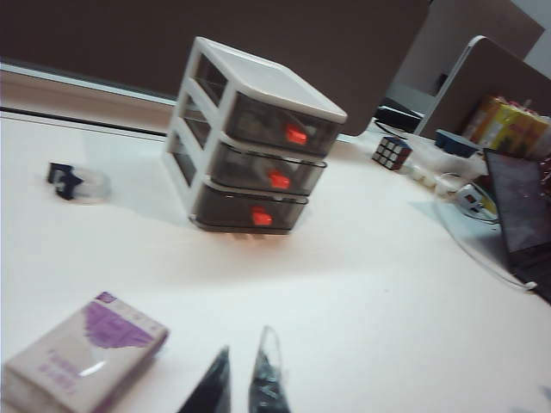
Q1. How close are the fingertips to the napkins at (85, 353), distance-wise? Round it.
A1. Approx. 17 centimeters.

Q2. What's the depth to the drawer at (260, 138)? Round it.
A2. Approx. 39 centimeters.

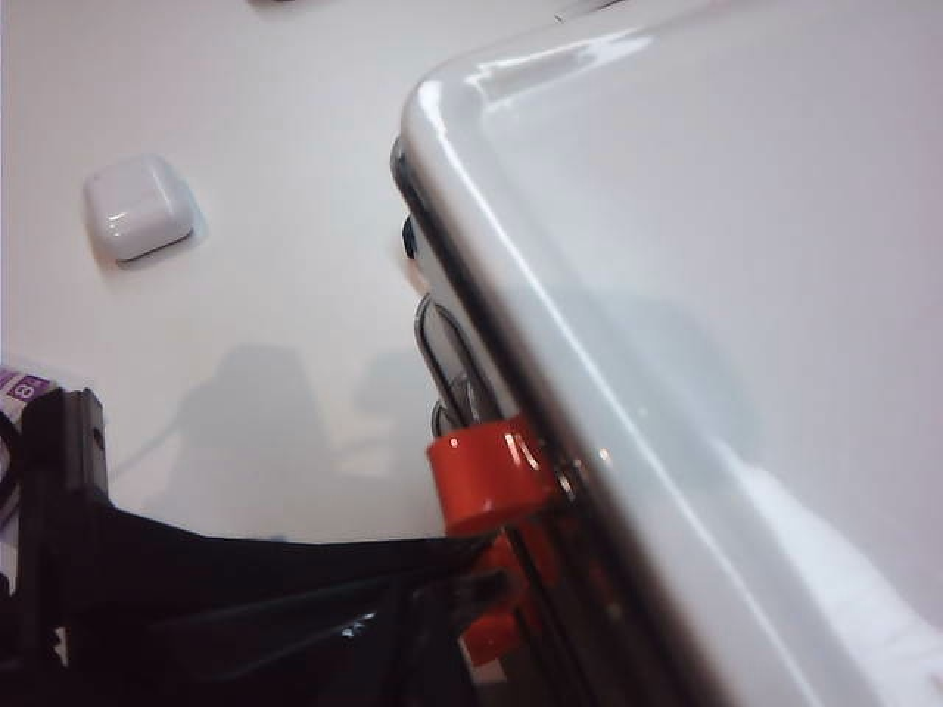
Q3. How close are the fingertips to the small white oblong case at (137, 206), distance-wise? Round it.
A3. Approx. 28 centimeters.

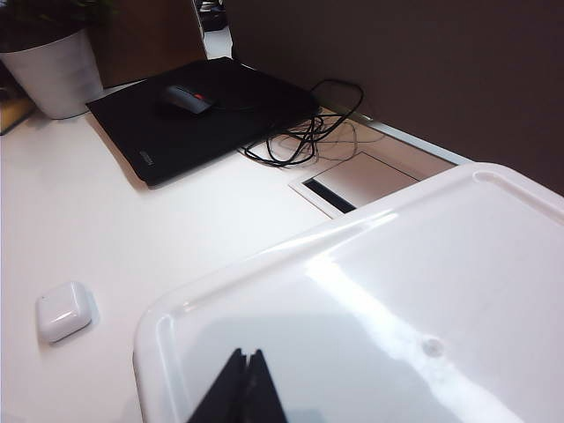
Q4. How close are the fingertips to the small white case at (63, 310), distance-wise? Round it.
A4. Approx. 32 centimeters.

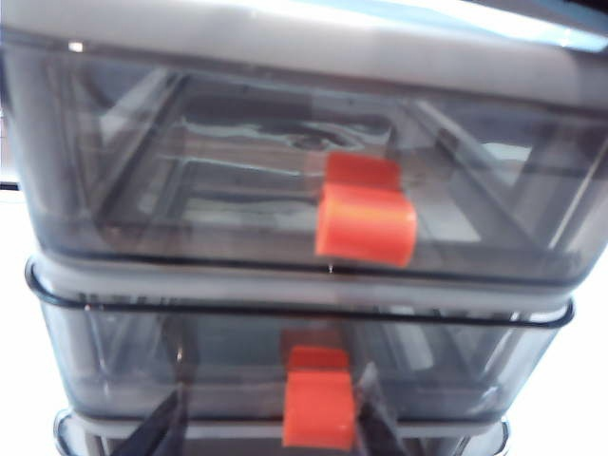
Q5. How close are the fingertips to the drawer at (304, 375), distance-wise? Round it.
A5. Approx. 2 centimeters.

